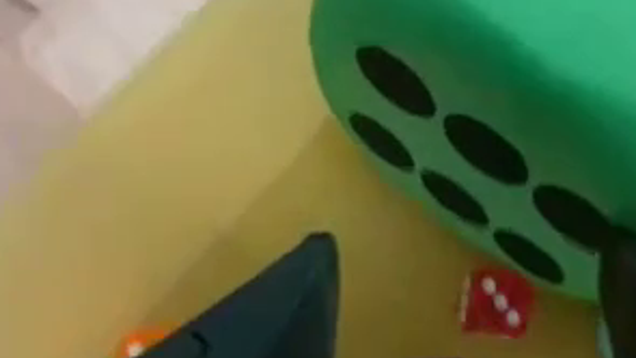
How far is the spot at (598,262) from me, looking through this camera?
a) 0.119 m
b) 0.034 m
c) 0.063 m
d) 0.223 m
a) 0.119 m
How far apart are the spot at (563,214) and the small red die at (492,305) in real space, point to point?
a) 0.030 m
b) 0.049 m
b) 0.049 m
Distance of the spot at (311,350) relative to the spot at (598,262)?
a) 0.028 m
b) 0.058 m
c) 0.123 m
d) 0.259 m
b) 0.058 m
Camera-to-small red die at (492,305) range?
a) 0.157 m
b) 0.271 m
a) 0.157 m
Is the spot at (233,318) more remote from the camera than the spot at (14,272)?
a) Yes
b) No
b) No
